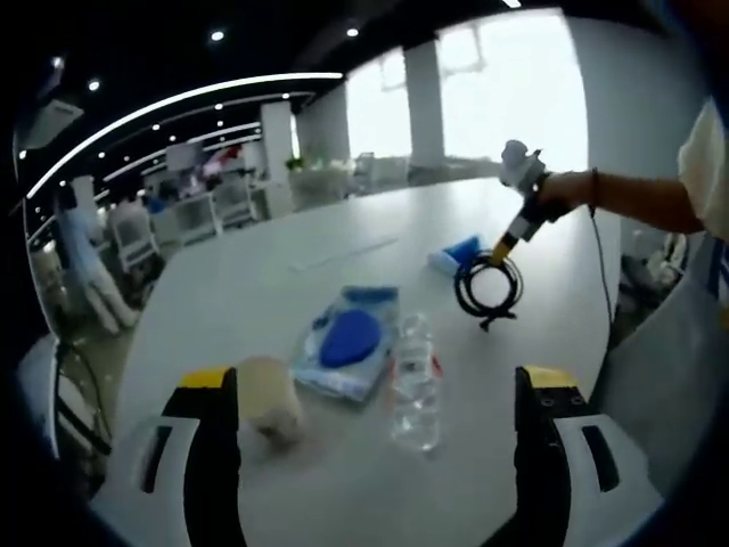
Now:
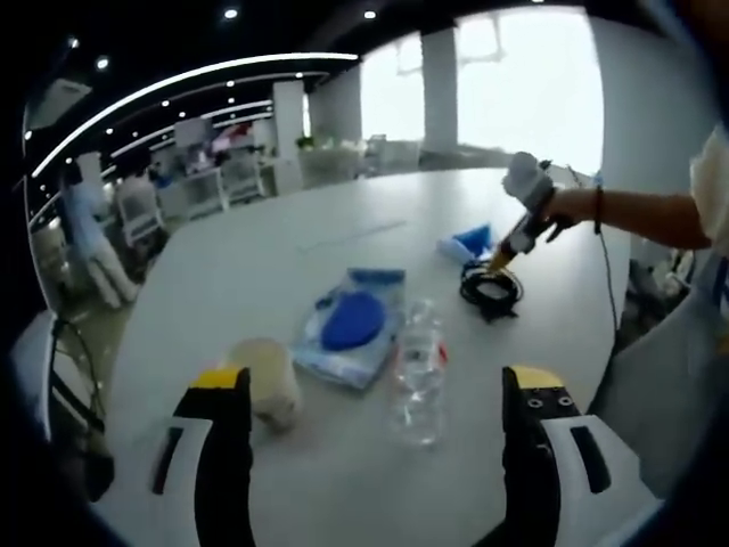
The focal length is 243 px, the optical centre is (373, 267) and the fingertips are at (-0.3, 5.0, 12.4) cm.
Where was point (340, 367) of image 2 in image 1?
[339, 382]
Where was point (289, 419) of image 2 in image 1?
[293, 434]
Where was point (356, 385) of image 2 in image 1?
[355, 398]
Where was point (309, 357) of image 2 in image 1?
[308, 374]
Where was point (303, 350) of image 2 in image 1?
[303, 368]
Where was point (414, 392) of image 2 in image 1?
[411, 401]
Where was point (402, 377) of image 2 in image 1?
[399, 388]
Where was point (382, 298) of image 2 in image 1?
[376, 314]
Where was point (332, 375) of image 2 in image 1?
[331, 390]
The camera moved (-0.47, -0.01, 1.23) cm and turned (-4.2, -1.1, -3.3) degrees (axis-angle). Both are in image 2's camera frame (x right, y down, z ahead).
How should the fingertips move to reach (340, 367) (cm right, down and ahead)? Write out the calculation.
Match in image 1: (339, 382)
Lens distortion: small
Corrected for the turn = (339, 382) rotated by (4.2, 1.1, 3.3) degrees = (339, 359)
Shift in y = 359 - 367 = -8 px, too small to triangulate
Depth ≈ 24.6 cm
Right of the camera ≈ -3.7 cm
Down from the camera ≈ 10.9 cm
Offset = (right, down, depth) - fingertips = (-3.7, 10.9, 24.6) - (-0.3, 5.0, 12.4) = (-3.4, 5.9, 12.2) cm
Would closing now pinch that exact spot? no
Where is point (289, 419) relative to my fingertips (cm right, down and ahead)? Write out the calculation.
Match in image 1: (293, 434)
Lens distortion: too large to triangulate
Depth ≈ 19.4 cm
Right of the camera ≈ -8.3 cm
Down from the camera ≈ 15.0 cm
Offset = (right, down, depth) - fingertips = (-8.3, 15.0, 19.4) - (-0.3, 5.0, 12.4) = (-8.0, 10.0, 7.0) cm
Would closing now pinch that exact spot? no
